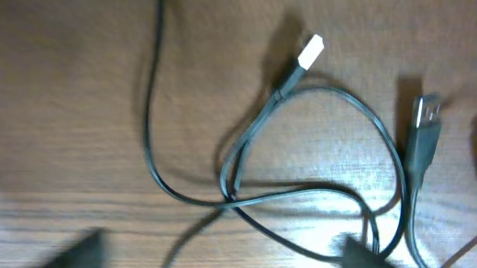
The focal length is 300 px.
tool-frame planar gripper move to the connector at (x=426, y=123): Right 0.098 m and up 0.016 m.
